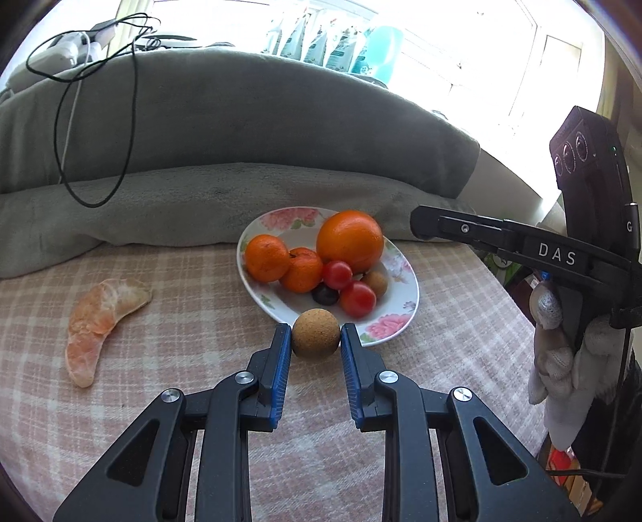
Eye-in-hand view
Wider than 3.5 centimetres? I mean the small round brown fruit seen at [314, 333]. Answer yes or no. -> No
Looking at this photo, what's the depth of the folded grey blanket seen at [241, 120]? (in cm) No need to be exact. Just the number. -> 21
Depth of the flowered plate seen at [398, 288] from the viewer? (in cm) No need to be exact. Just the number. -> 24
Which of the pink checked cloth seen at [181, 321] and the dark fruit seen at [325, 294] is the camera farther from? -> dark fruit
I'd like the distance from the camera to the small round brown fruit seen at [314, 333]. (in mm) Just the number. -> 113
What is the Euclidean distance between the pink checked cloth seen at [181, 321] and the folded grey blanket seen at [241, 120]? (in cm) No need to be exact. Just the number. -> 20
